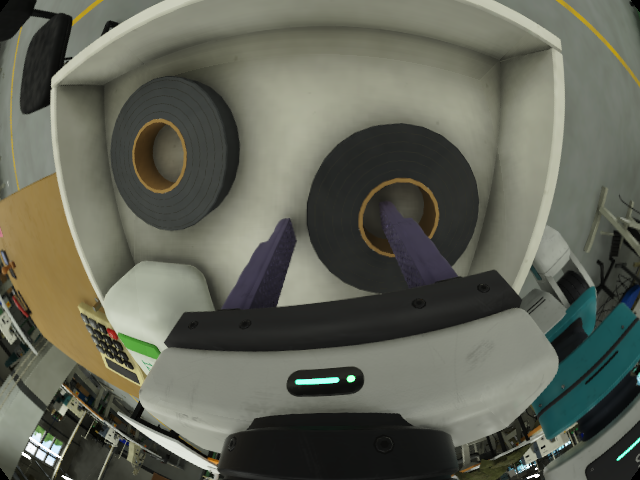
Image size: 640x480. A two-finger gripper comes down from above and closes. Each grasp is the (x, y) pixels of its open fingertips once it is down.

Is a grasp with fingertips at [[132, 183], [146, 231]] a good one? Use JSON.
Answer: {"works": false, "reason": "finger_hits_object"}

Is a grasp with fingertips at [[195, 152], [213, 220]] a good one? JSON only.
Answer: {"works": false, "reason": "finger_hits_object"}

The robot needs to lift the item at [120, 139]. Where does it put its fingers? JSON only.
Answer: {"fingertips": [[165, 72], [169, 135]]}

